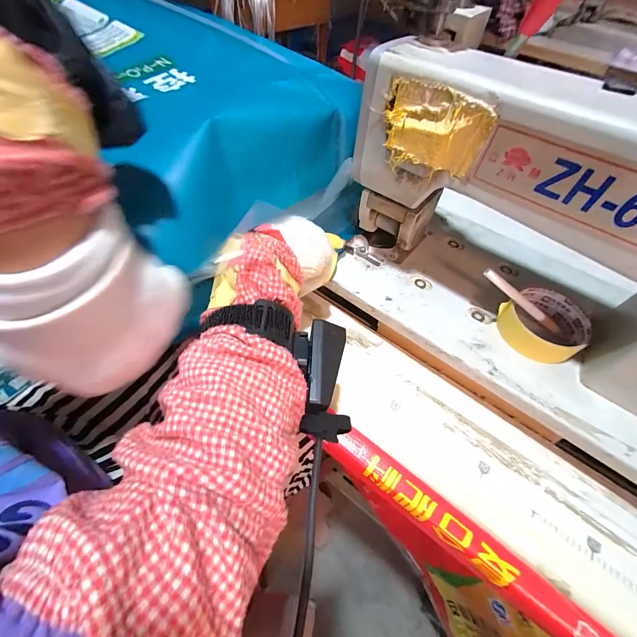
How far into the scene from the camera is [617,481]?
304 mm

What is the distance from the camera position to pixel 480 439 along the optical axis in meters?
0.319

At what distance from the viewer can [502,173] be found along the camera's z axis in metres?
0.242

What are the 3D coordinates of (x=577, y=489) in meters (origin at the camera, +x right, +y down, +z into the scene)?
(0.254, 0.167, 0.297)

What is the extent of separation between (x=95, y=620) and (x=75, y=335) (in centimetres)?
10.0

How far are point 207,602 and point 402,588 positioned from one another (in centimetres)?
100.2

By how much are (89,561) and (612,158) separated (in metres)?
0.338

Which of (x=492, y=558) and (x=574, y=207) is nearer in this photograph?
(x=574, y=207)

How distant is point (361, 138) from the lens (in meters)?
0.301

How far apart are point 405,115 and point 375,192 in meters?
0.091

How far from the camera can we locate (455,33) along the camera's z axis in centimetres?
27.4

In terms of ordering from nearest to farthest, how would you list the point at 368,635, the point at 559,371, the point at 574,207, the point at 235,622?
the point at 235,622
the point at 574,207
the point at 559,371
the point at 368,635

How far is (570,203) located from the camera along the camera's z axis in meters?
0.225

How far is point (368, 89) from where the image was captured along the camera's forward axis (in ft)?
0.884

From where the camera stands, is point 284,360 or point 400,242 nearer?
point 284,360

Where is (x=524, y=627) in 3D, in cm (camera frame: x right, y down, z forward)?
(26.8, 40.2, 39.4)

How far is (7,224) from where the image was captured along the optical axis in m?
0.102

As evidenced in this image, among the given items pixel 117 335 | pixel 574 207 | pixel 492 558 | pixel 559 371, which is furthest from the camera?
pixel 559 371

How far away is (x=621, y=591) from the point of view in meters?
0.252

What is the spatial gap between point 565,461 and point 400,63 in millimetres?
407

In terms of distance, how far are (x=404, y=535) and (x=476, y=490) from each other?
1.274ft

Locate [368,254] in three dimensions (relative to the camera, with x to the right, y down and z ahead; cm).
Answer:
(6.5, -8.3, 39.4)

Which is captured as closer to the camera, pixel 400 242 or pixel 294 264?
pixel 294 264
